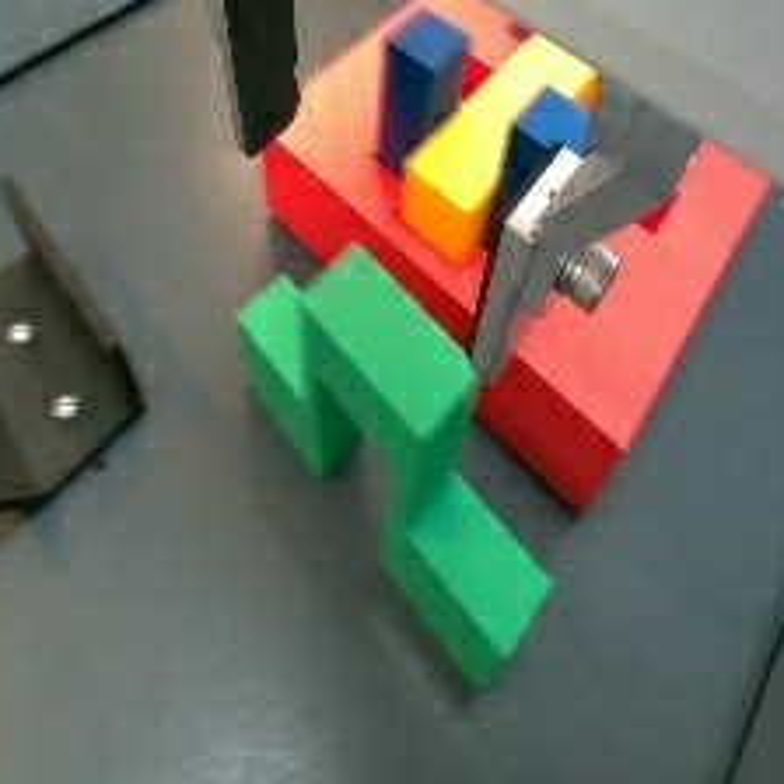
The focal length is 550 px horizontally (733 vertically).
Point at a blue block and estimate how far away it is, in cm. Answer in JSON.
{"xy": [425, 61], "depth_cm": 25.1}
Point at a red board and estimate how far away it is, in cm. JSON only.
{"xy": [582, 390], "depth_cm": 23.5}
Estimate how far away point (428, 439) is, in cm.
17.6
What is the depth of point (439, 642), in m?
0.240
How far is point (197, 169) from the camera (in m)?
0.377
